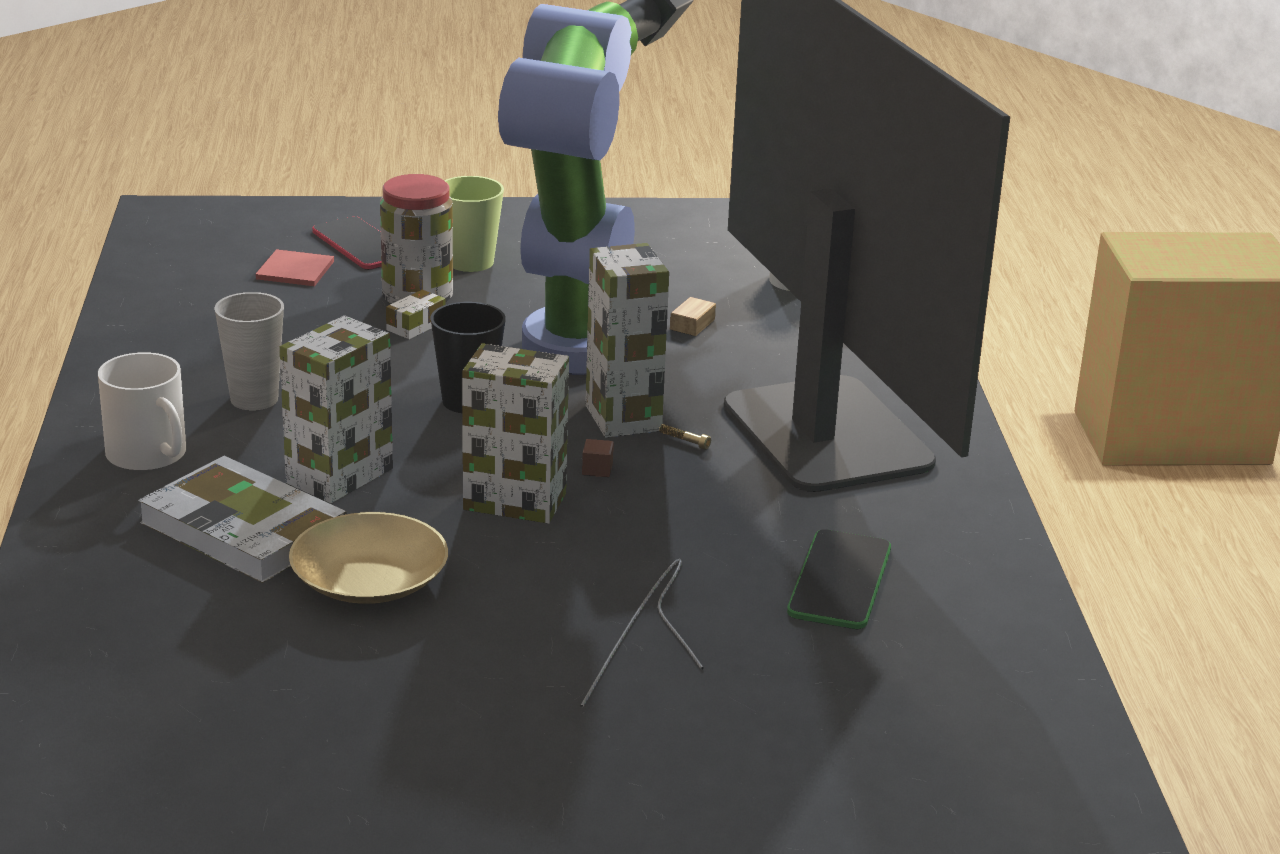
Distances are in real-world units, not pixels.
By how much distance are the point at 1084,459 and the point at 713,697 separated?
209.6cm

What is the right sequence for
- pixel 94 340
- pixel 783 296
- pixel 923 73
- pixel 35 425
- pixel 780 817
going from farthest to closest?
pixel 35 425 > pixel 783 296 > pixel 94 340 > pixel 923 73 > pixel 780 817

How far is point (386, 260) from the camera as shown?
2.613 m

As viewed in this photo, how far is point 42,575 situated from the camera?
6.886ft

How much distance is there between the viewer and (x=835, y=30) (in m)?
2.224

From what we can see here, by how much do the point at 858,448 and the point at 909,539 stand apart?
17.1cm

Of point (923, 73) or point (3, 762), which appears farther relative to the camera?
point (923, 73)

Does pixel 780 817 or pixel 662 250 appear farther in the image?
pixel 662 250

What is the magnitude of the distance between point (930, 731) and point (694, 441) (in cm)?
53.4

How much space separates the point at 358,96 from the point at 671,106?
0.770 metres

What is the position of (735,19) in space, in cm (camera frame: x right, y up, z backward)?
(26.2, 111.7, -601.2)

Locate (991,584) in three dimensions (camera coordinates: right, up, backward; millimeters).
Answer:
(344, -154, -2145)

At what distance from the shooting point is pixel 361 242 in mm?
2779

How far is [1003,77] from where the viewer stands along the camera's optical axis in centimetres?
567.7

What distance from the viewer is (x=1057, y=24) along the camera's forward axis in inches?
227.99

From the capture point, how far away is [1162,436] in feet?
12.725

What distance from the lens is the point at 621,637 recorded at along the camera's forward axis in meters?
2.037
